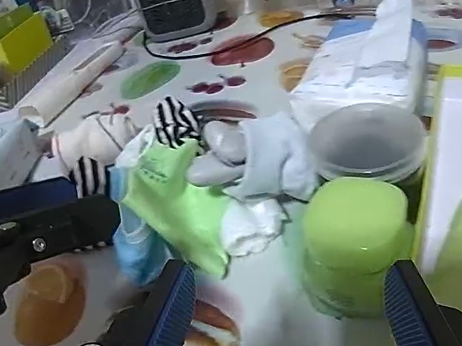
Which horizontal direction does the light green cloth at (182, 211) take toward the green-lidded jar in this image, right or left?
right
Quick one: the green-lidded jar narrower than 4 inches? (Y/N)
Y
